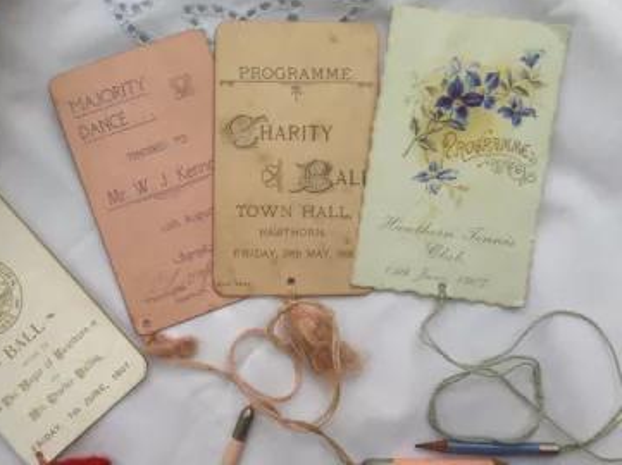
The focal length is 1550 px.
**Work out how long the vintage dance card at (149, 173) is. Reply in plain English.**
10.4cm or so.

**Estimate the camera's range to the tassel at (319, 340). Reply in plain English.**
57.5cm, roughly.

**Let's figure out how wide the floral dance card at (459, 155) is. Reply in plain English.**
Best guess: 6.4cm.

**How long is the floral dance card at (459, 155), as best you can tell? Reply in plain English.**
About 10.5cm, I think.

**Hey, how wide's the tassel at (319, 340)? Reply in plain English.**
Maybe 1.7cm.

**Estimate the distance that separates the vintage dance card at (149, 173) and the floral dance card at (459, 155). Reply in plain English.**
Straight line: 11.7cm.

